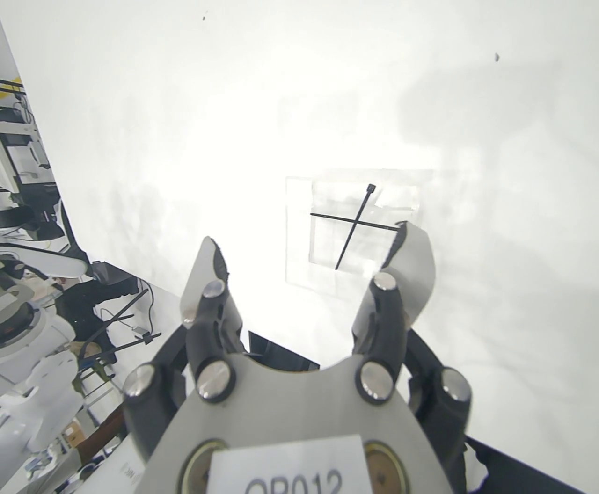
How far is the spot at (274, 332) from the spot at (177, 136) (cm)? 28.0 cm
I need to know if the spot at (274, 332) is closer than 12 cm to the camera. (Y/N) N
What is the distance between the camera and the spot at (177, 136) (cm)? 26.1 cm
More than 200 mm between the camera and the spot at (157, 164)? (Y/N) Y
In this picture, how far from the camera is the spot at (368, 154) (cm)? 16.7 cm
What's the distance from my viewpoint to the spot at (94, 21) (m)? 0.272 m
